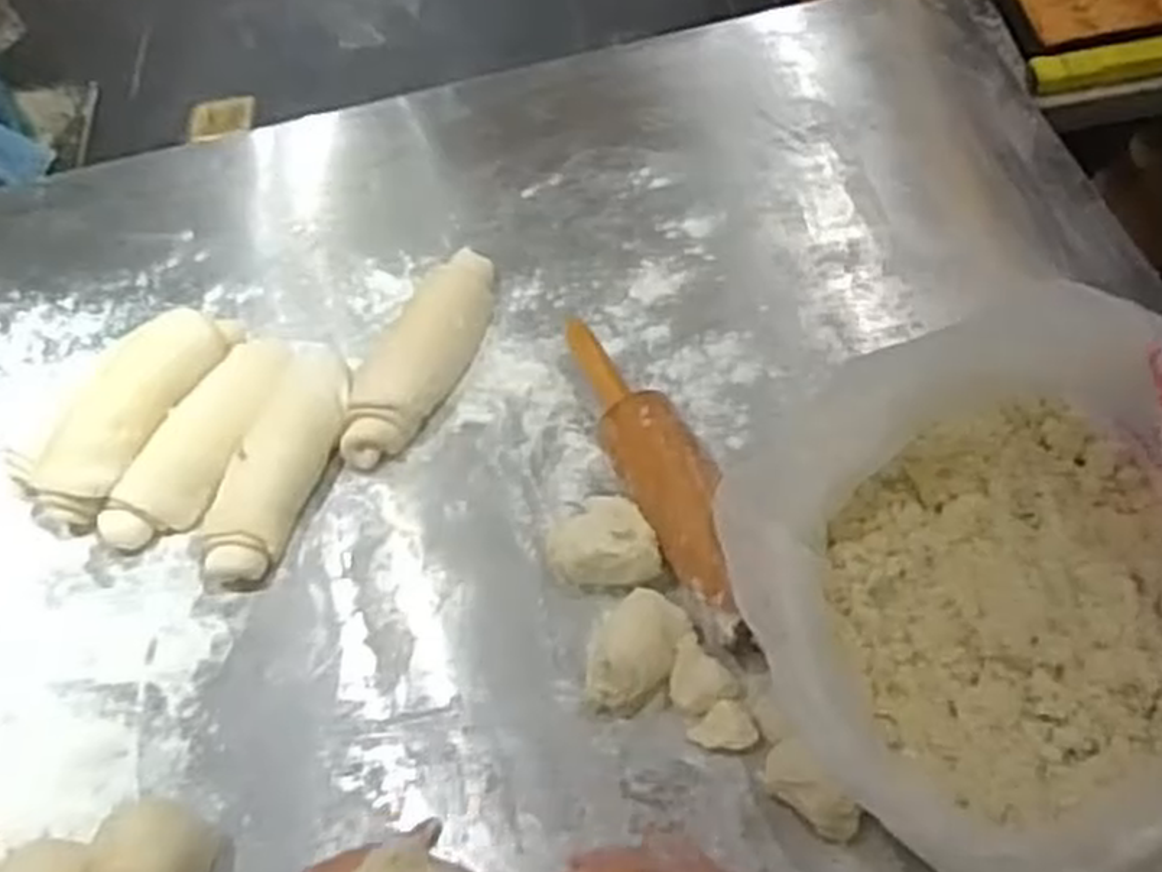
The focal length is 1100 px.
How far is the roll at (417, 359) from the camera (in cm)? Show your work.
Endpoints: (491, 261), (343, 462)
True size ≈ 16.5 cm
Size in pixels = √((491 - 343)² + (462 - 261)²) = 250 px
Depth = focal length · true size / size in pixels = 1100 · 16.5 / 250 = 72.6 cm
